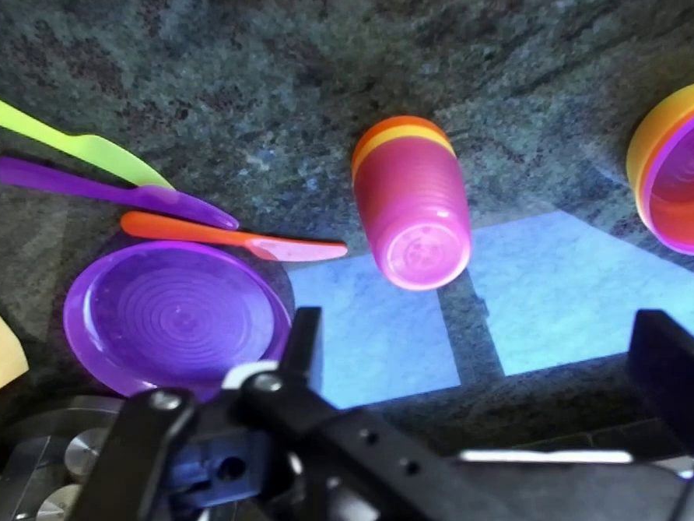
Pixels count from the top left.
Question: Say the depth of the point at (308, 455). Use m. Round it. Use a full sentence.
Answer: Measured from the camera, the point at (308, 455) is 0.09 m away.

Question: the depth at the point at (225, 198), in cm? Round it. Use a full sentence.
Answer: The depth of the point at (225, 198) is 44 cm.

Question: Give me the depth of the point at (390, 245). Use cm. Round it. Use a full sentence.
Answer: The range from the camera to the point at (390, 245) is 33 cm.

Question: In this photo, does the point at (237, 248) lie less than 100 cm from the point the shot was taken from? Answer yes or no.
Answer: yes

